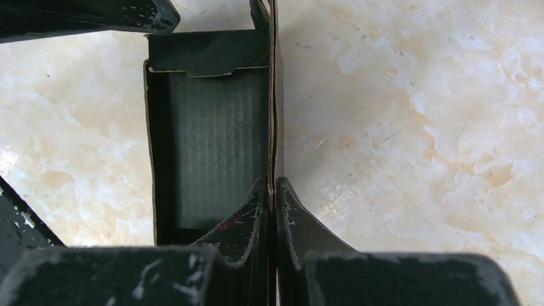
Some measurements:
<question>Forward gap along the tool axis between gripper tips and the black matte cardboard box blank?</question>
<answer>~8.5 centimetres</answer>
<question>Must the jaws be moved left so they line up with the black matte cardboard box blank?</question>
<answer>Yes</answer>
